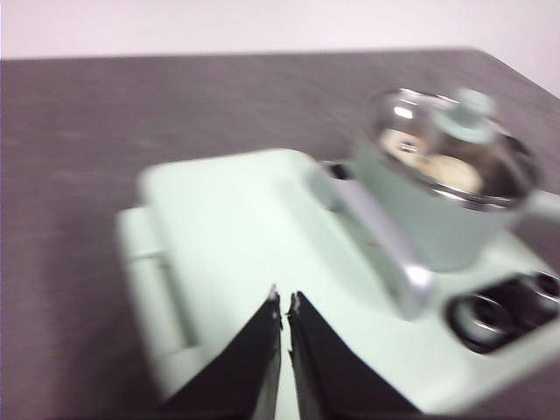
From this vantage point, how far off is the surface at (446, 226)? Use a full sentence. Relative to the camera, the surface at (446, 226) sits at a depth of 32.2 cm.
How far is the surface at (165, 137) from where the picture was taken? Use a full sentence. The z-distance from the camera to the surface at (165, 137) is 51.4 cm.
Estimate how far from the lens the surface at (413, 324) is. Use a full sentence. From the viewpoint of this photo, the surface at (413, 324) is 27.6 cm away.
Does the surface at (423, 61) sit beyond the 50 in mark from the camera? no
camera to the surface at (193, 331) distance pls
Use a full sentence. The surface at (193, 331) lies at roughly 25.2 cm from the camera.
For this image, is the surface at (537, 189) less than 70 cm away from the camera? yes
